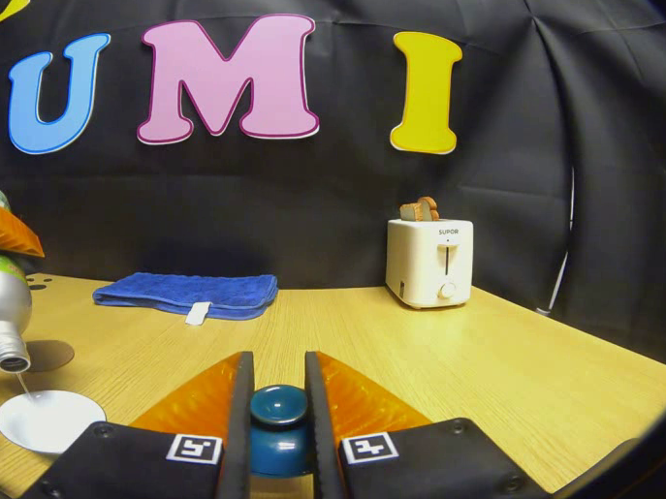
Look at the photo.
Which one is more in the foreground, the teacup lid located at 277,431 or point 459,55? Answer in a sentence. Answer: For the teacup lid located at 277,431 versus point 459,55, closer to the camera is the teacup lid located at 277,431.
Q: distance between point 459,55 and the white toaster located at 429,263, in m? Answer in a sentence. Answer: The distance of point 459,55 from the white toaster located at 429,263 is about 0.543 m.
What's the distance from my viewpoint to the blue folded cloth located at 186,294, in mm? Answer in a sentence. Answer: The z-distance from the camera to the blue folded cloth located at 186,294 is 580 mm.
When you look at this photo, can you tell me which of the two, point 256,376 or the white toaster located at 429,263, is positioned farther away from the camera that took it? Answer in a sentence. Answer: Between point 256,376 and the white toaster located at 429,263, the greater distance from the camera belongs to the white toaster located at 429,263.
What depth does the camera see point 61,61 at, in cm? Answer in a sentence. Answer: The distance from the camera to point 61,61 is 38.6 cm.
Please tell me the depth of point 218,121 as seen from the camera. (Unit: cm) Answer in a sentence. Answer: The depth of point 218,121 is 55.4 cm.
